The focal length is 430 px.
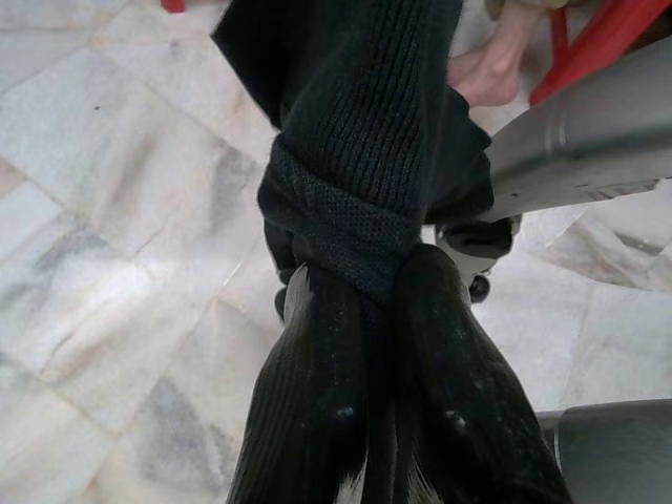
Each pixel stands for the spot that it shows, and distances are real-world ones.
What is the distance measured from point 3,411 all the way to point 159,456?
0.294 m

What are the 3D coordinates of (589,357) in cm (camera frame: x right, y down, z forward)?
(47.7, 20.4, 80.7)

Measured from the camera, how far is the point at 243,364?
0.779m

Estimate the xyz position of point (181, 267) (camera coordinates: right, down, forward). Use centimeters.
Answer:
(-30.7, 3.2, 82.2)

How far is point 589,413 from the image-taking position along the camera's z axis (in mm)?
261

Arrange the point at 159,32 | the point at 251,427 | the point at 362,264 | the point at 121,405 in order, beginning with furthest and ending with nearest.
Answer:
the point at 159,32 → the point at 121,405 → the point at 362,264 → the point at 251,427

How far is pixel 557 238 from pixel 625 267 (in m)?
0.146

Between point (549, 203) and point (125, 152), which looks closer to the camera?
point (549, 203)

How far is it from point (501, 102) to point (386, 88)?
0.849m

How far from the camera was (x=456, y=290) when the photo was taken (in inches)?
2.84

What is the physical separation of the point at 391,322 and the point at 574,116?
12.56 inches

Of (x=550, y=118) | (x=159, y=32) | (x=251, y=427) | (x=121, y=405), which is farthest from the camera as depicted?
(x=159, y=32)

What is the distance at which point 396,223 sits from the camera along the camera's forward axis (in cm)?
8.0

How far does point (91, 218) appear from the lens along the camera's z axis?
2.778 ft

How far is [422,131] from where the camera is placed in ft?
0.257

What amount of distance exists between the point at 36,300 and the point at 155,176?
325 mm

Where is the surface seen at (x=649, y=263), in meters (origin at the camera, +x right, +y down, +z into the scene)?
(0.632, 0.025, 0.863)

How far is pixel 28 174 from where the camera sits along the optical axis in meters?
0.871

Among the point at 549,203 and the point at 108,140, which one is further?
the point at 108,140

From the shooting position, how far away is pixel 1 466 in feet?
2.415

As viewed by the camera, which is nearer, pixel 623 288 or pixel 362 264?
pixel 362 264

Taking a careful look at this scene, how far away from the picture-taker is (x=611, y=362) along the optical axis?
0.808 m

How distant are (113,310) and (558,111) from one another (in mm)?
791
